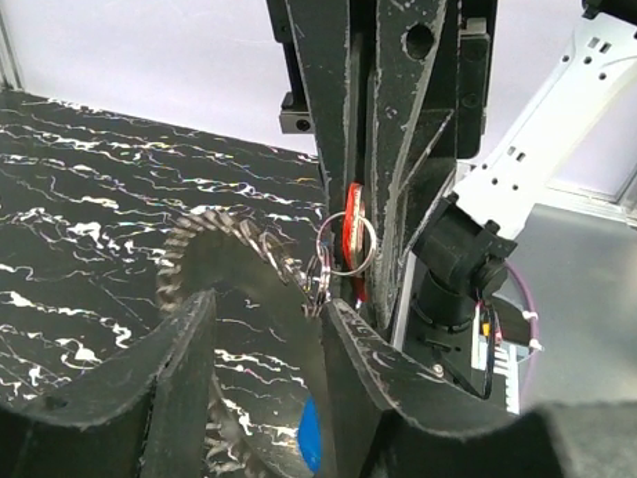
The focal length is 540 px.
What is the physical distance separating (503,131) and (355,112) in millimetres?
710

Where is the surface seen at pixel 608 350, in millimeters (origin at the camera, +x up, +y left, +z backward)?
(-121, -315, -607)

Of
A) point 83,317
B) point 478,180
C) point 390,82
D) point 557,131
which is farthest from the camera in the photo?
point 83,317

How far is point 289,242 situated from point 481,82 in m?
0.500

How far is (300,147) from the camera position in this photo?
0.829m

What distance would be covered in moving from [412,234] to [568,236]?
24.95 inches

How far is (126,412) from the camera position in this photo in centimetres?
6.7

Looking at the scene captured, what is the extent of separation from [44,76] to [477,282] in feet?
2.592

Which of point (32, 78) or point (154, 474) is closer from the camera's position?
point (154, 474)

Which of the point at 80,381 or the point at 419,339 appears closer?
the point at 80,381

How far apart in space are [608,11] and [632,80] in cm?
5.9

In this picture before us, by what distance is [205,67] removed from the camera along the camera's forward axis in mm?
811

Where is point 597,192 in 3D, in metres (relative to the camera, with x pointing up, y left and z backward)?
(0.067, -0.406, -0.814)

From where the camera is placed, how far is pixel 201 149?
0.794 m

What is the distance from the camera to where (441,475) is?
4.9cm

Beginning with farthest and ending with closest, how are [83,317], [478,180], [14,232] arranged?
[14,232] → [83,317] → [478,180]

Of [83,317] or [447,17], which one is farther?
[83,317]

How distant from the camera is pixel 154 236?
0.651 metres

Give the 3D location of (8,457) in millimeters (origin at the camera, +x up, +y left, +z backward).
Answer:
(-18, 26, -43)

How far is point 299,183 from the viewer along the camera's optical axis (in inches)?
30.05

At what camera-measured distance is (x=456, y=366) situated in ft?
1.830

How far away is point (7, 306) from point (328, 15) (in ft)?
1.770

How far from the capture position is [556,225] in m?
0.756
